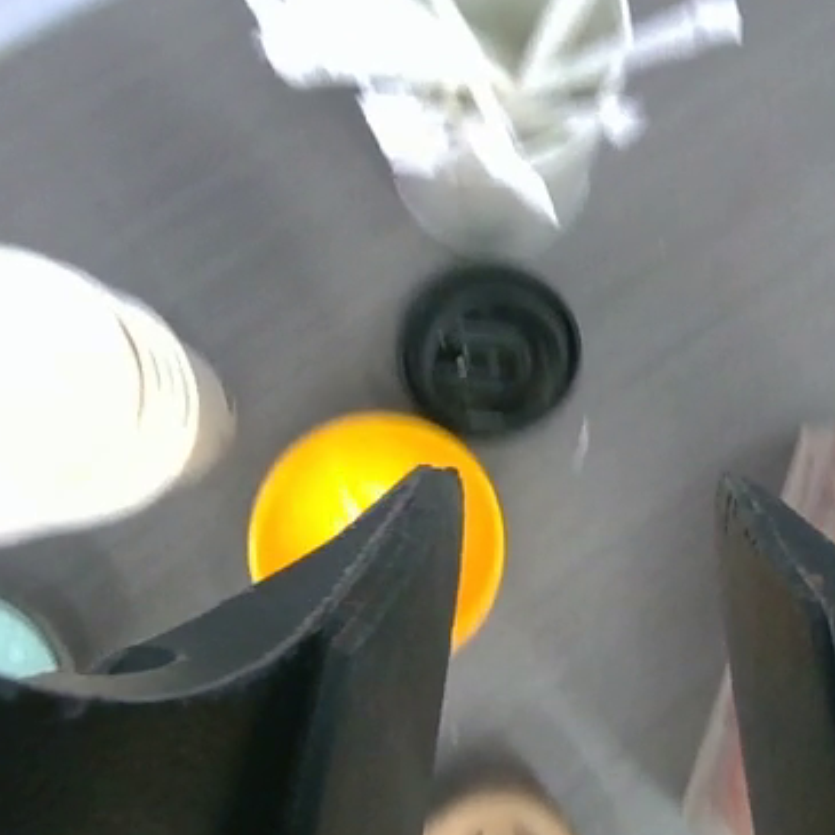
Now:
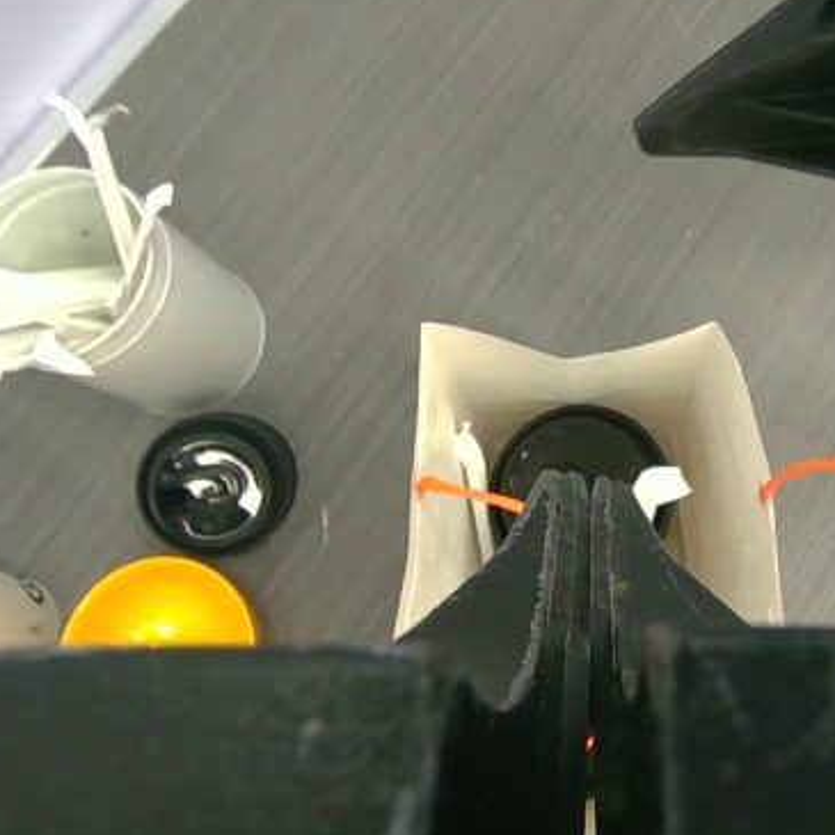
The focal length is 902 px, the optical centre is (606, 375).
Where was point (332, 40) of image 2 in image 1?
out of view
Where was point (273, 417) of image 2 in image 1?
[570, 297]
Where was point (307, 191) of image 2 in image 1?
hidden
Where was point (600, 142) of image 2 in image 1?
out of view
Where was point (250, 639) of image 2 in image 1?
[489, 559]
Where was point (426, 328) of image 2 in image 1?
out of view
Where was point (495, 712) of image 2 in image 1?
on the gripper
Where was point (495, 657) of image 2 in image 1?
on the gripper
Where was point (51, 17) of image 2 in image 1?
out of view
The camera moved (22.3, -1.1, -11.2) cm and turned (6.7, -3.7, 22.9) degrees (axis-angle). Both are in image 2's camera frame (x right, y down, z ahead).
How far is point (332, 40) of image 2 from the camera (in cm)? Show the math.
Match in image 1: out of view, so can't triangulate
Estimated depth ≈ 65.7 cm
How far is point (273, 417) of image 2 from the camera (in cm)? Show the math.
Match in image 1: (570, 297)
Lens distortion: small
Corrected for the turn = (570, 297) rotated by (-6.7, 3.7, -22.9) degrees = (620, 409)
Parallax in x = 620 − 273 = 347 px
Pixels from centre = 620 − 606 = 14 px
Depth = (focal length × move right − pixels from centre × move ahead) ÷ parallax = (902 × 22.3 − 14 × (-11.2)) ÷ 347 = (20114.6 − (-156.8)) ÷ 347 = 20271.4 ÷ 347 = 58.4 cm
